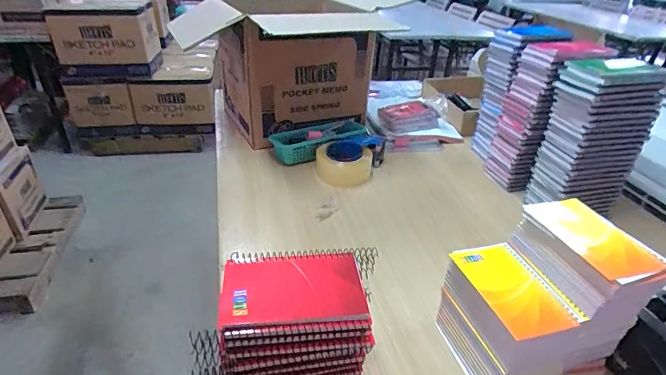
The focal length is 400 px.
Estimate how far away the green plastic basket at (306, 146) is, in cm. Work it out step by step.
Endpoints: (274, 151), (367, 131)
Actual size ≈ 21.9 cm
Size in pixels = √((367 − 274)² + (151 − 131)²) = 95 px
Depth = focal length × actual size ÷ size in pixels = 400 × 21.9 ÷ 95 = 92.2 cm
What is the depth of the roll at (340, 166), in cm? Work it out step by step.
Endpoints: (315, 163), (372, 163)
Actual size ≈ 12.0 cm
Size in pixels = 372 − 315 = 57 px
Depth = focal length × actual size ÷ size in pixels = 400 × 12.0 ÷ 57 = 84.2 cm
